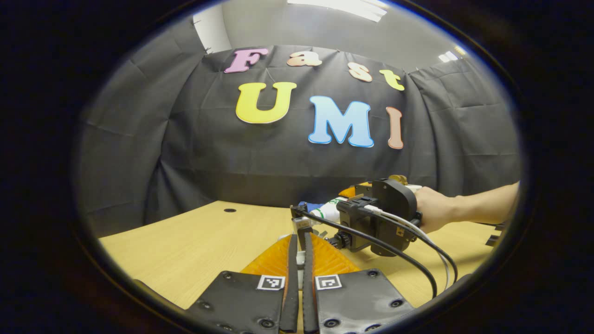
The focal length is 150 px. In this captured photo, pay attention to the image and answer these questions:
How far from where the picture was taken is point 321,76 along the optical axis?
0.807 metres

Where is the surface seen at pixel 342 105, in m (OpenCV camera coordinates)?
(0.273, -0.466, 0.802)

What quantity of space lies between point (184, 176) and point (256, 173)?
47.9cm

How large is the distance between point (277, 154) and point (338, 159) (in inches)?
13.06

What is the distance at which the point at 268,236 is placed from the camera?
412 mm

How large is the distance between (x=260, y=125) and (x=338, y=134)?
1.445 feet

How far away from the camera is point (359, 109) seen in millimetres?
805

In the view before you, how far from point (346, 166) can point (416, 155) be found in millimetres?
602

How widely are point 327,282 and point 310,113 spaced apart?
85.7 centimetres

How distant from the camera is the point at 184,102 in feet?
2.325

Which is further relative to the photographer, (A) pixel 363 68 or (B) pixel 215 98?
(A) pixel 363 68

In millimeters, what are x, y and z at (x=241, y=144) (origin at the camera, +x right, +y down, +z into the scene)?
(-307, -167, 752)

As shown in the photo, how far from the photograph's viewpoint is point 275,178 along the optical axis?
767mm

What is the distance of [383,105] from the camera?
2.697 ft

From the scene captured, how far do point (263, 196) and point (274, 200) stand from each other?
6.3 cm

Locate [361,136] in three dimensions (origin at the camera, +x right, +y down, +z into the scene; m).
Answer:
(0.376, -0.237, 0.795)

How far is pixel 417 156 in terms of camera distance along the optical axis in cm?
81.8

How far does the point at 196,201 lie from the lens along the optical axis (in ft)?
2.429

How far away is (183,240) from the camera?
266 millimetres
